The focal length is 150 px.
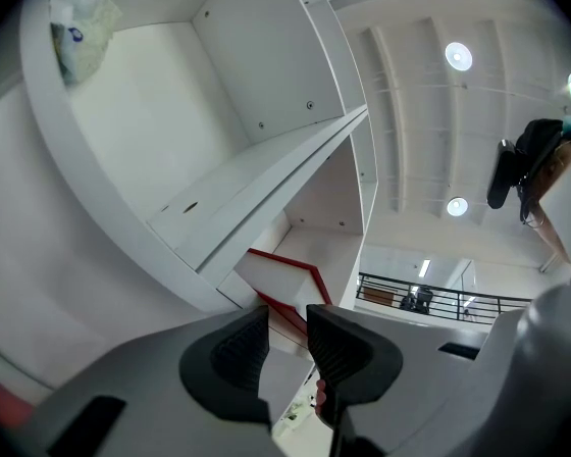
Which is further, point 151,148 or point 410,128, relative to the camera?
point 410,128

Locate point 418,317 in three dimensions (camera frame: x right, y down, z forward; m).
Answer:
(2.814, 1.877, 2.348)

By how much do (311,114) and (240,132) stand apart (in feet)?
0.59

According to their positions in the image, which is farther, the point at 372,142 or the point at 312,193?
the point at 372,142

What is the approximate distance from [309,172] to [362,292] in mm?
4418

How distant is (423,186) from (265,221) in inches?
216.79

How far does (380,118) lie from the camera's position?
313.1cm

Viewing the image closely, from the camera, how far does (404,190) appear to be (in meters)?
4.01

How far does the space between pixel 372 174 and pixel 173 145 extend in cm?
62.4

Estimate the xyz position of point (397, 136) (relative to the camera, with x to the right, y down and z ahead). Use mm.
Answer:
(2958, -2473, 3203)

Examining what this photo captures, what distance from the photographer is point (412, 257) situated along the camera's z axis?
4438 millimetres

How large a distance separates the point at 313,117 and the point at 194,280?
30.9 cm

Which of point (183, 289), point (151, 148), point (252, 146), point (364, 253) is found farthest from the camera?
point (364, 253)

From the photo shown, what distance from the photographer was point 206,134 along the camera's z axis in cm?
27.0

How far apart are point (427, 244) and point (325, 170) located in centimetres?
617.6

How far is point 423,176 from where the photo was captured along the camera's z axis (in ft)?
11.23

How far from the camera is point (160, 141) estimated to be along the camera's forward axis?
205 mm

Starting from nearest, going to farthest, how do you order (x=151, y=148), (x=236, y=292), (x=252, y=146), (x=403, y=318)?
1. (x=236, y=292)
2. (x=151, y=148)
3. (x=252, y=146)
4. (x=403, y=318)

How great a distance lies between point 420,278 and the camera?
4.48m

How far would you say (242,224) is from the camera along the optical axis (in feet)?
0.30

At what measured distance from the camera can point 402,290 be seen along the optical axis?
3287mm

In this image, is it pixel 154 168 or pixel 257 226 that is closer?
pixel 257 226

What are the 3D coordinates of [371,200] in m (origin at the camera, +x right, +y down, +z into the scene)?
(0.289, -0.095, 0.474)
